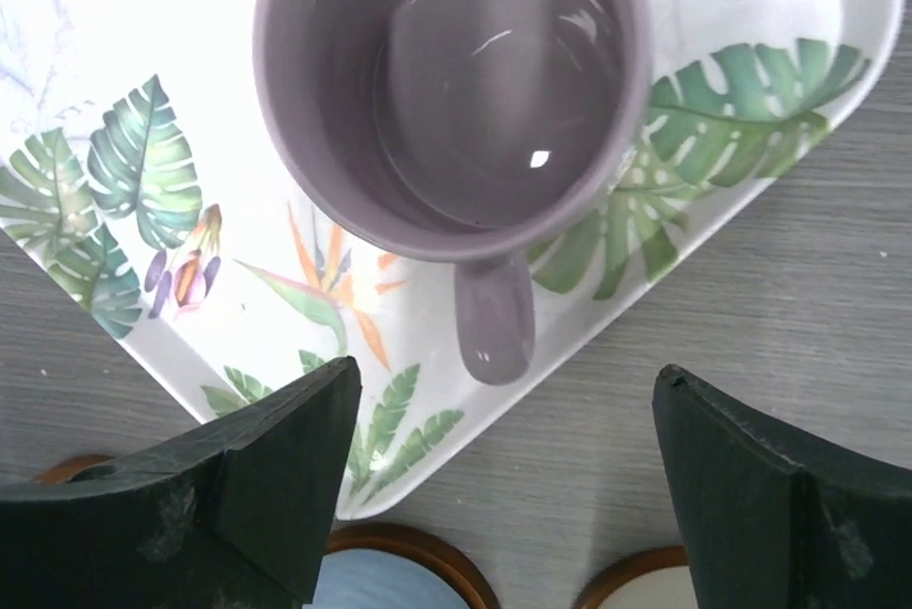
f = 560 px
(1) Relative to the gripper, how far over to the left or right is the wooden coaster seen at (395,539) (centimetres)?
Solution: left by 5.2 cm
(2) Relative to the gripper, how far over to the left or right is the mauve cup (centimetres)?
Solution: left by 4.5 cm
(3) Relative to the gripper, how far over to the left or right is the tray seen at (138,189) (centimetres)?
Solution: left by 15.8 cm
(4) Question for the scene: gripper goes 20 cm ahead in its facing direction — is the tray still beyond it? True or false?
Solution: false
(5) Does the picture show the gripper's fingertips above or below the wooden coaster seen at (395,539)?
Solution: above
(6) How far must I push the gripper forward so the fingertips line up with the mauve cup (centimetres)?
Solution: 5.4 cm
